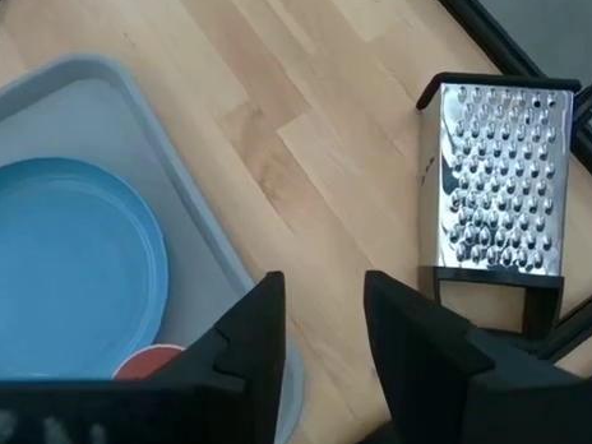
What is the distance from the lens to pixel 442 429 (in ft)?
0.22

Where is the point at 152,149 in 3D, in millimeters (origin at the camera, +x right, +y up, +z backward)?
(-153, 77, -435)

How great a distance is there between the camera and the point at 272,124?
0.45 metres

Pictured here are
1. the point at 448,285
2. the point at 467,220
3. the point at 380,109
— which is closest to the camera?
the point at 467,220

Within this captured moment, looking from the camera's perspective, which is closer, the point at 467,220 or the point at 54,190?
the point at 467,220

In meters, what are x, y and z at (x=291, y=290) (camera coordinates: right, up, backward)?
(-0.005, -0.067, -0.409)

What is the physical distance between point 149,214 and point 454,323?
37.1cm

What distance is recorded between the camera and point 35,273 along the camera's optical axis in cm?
40.1

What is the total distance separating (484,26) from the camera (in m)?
0.46

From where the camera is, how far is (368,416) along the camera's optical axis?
1.256 ft

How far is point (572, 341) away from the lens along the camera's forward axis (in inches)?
15.44

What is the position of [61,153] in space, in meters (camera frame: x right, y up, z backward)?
(-0.252, 0.073, -0.433)

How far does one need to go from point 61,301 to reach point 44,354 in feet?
0.17

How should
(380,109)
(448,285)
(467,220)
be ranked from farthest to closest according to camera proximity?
(380,109) → (448,285) → (467,220)

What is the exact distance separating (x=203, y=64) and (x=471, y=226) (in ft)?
1.09

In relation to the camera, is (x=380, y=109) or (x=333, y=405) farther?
(x=380, y=109)

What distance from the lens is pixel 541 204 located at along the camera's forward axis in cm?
37.1

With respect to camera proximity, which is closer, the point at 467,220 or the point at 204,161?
the point at 467,220

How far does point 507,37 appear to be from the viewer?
46.5 centimetres

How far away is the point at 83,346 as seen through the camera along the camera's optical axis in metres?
0.39

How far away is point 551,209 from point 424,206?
0.11m

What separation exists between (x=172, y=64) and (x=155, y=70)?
0.84 inches

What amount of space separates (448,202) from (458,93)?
0.10 metres
